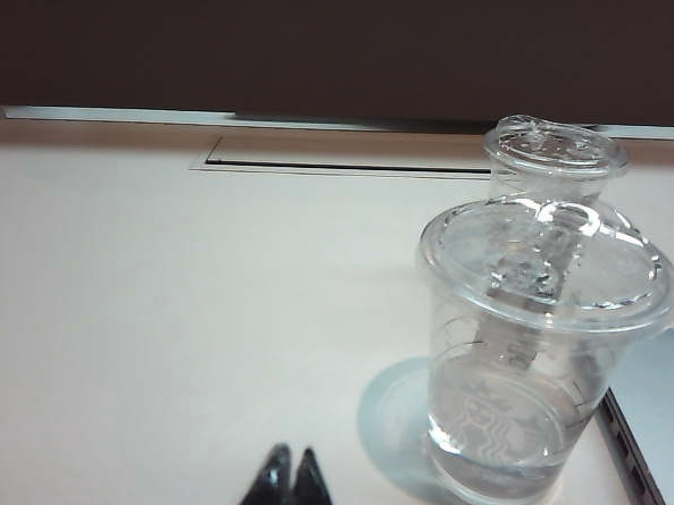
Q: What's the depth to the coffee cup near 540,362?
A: It's about 7.2 in away.
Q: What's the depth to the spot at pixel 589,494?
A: It's about 9.8 in away.
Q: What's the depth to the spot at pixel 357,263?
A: It's about 17.0 in away.
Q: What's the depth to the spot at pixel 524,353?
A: It's about 7.1 in away.
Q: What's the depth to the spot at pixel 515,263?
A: It's about 7.6 in away.
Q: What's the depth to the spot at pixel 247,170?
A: It's about 23.6 in away.
